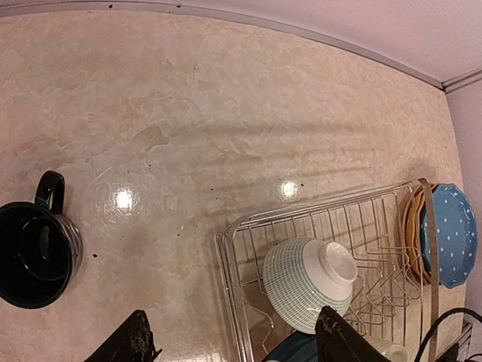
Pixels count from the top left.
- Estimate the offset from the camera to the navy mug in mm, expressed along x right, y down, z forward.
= (-220, 73, 242)
